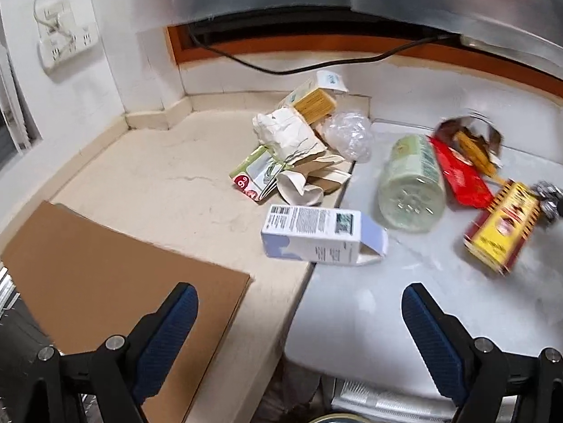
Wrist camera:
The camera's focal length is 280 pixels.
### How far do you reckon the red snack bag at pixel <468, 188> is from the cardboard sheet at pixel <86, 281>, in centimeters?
Around 45.5 cm.

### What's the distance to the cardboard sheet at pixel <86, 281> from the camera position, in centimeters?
Its depth is about 24.7 cm.

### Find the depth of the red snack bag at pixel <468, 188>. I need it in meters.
The depth is 0.273 m.

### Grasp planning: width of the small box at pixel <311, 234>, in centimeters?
My estimate is 4.9 cm.

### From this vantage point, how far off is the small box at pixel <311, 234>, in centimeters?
Around 23.1 cm.

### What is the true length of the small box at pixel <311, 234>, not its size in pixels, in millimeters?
I'd put the small box at pixel <311, 234> at 115 mm.

